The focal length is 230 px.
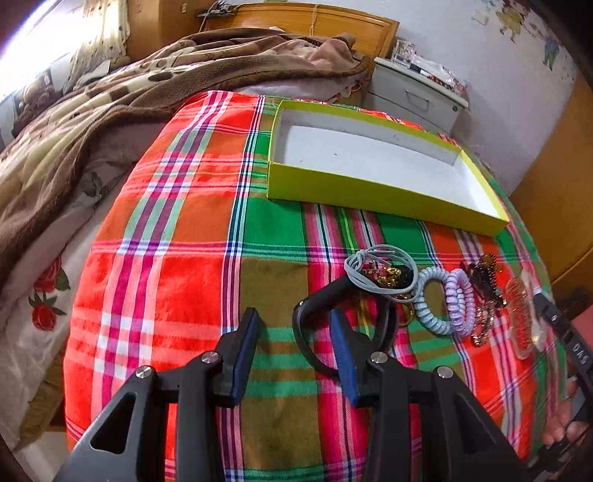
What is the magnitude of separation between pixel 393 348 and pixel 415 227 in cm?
11.1

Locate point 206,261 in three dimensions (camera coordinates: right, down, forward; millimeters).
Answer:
(-54, 4, 136)

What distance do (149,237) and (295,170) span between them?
11.5 cm

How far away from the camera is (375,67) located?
0.614 m

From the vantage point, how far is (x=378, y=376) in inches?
2.74

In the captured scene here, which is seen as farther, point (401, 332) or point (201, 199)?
point (201, 199)

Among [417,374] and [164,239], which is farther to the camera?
[164,239]

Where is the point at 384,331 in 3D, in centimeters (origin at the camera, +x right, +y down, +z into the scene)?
(5.3, 4.4, 12.0)

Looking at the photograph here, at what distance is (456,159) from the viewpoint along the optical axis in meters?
0.265

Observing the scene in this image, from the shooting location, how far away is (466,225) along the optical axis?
0.186 m

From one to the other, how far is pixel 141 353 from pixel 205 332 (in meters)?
0.043

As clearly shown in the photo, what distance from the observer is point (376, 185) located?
0.157m

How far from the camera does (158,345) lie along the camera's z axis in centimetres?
10.5

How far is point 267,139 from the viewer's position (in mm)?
226

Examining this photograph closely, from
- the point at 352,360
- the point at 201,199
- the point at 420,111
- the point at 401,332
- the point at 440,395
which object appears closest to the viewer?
the point at 440,395

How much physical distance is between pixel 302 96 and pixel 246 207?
0.495 m

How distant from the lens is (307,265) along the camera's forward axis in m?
0.147

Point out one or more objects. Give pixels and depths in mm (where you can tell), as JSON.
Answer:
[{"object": "purple coil", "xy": [461, 304]}, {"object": "pale blue coil", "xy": [422, 306], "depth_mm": 133}, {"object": "plaid cloth", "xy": [185, 278], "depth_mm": 128}, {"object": "brown blanket", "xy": [111, 111]}, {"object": "black headband", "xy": [315, 300], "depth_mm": 120}, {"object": "yellow-green box", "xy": [371, 196], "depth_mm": 167}]
